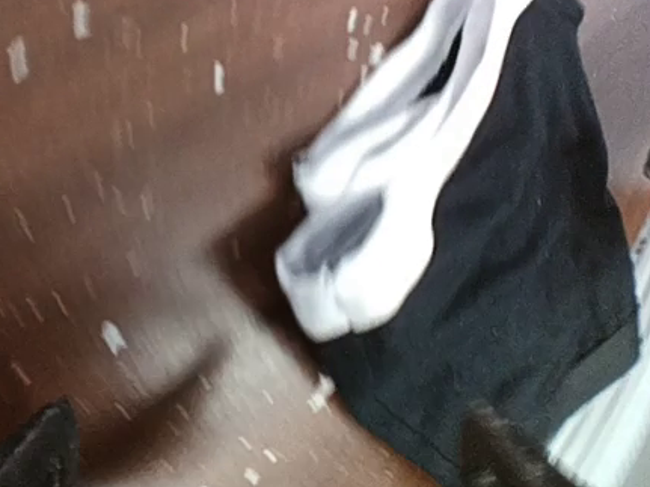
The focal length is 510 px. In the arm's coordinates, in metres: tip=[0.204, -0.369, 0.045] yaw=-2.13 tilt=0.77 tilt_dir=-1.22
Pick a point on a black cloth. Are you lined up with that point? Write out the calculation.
Black cloth: at (518, 320)
Going straight down, the gripper lands at: (196, 389)
Error right in the image ≈ 0.130 m
Error up in the image ≈ 0.006 m
Image right, in the arm's axes = (cos(yaw), sin(yaw)) = (cos(-2.13), sin(-2.13)) = (-0.531, -0.848)
Image up, in the arm's axes = (-sin(yaw), cos(yaw)) = (0.848, -0.531)
Move = error right × image right + error up × image up = 0.130 × (-0.531, -0.848) + 0.006 × (0.848, -0.531) = (-0.064, -0.113) m
Goal = tip + move = (0.204, -0.369) + (-0.064, -0.113) = (0.140, -0.482) m
Length of the move = √((-0.064)² + (-0.113)²) = 0.130 m
Lined up (within 0.02 m)? 0.130 ≥ 0.02, so no
